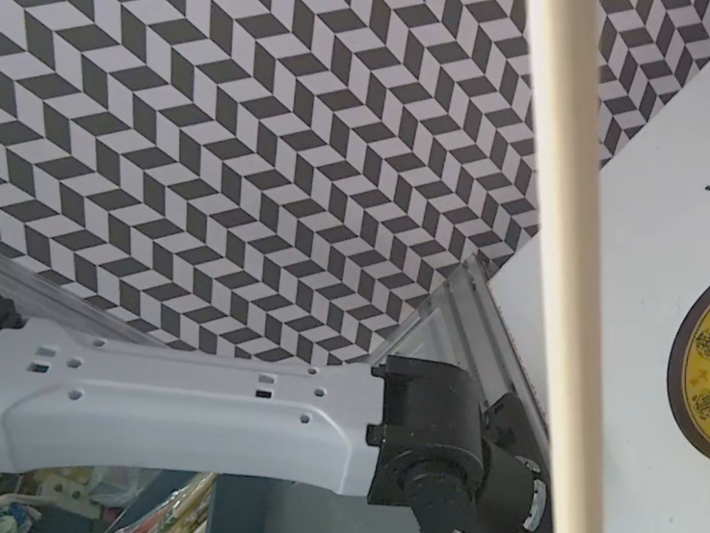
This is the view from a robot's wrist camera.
From the viewpoint of this photo, point (704, 414) is 370 mm away.
Point (199, 333) and point (704, 414) are 515 mm apart.
Point (531, 518) sits 426 mm from the camera.
The camera's distance to point (668, 47) is greater than its distance to point (419, 513) by 181 mm.
The depth of point (199, 333) is 729 mm.
